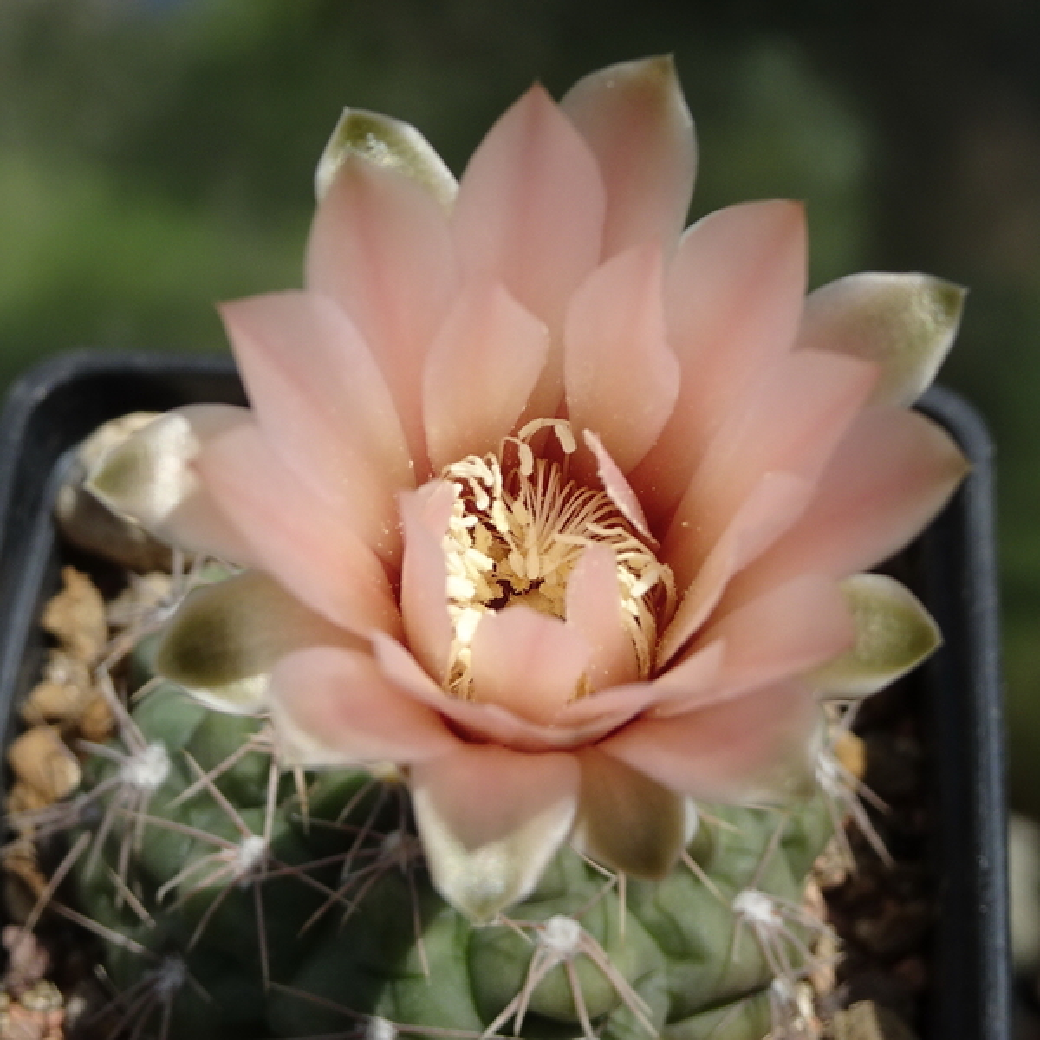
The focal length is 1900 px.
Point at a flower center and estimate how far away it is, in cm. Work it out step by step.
Position in the image: (539, 545)
Opposite edges: (442, 475), (664, 621)
Apparent span = sqrt((664 - 442)^2 + (621 - 475)^2) = 266 px
Actual span ≈ 1.7 cm
Depth = focal length * actual span / apparent span = 1900 * 1.7 / 266 = 12.1 cm
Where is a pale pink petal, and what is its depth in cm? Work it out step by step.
Position in the image: (533, 219)
Opposite edges: (526, 94), (546, 413)
Apparent span = sqrt((546 - 526)^2 + (413 - 94)^2) = 320 px
Actual span ≈ 1.8 cm
Depth = focal length * actual span / apparent span = 1900 * 1.8 / 320 = 10.7 cm
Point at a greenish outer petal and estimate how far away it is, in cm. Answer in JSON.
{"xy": [236, 640], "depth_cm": 10.1}
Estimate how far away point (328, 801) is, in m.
0.128
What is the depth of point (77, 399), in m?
0.175
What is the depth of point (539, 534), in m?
0.122
